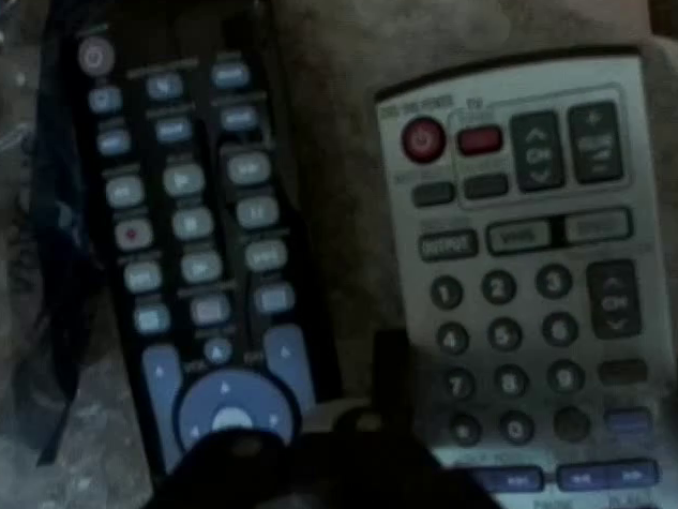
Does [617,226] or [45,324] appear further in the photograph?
[45,324]

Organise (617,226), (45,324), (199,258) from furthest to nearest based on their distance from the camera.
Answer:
1. (45,324)
2. (199,258)
3. (617,226)

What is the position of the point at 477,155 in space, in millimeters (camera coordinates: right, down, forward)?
(26, -19, 147)

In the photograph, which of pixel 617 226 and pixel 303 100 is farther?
pixel 303 100

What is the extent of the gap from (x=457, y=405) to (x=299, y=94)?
0.09m

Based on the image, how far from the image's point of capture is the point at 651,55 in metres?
0.18

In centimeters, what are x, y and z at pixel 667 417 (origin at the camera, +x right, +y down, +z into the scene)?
(6.2, 3.1, 14.4)

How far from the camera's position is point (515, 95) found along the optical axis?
14.3cm

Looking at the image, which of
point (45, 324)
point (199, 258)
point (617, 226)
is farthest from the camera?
point (45, 324)

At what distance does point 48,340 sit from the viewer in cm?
19.5

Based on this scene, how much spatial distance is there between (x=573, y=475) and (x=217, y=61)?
0.366ft

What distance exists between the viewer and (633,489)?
5.76 inches

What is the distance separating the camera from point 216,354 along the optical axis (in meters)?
0.17

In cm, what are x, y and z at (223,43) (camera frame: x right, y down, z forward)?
(-2.4, -4.4, 16.9)

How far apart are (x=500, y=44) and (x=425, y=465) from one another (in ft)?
0.36

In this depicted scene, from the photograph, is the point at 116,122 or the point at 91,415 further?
the point at 91,415

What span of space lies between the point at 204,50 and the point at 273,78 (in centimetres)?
1.6

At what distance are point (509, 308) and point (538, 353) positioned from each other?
0.01 m

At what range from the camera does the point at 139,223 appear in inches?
6.83

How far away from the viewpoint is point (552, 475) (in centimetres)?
15.0

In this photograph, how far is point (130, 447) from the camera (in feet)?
0.68

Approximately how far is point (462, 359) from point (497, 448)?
19 millimetres

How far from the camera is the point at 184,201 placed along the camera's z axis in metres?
0.17
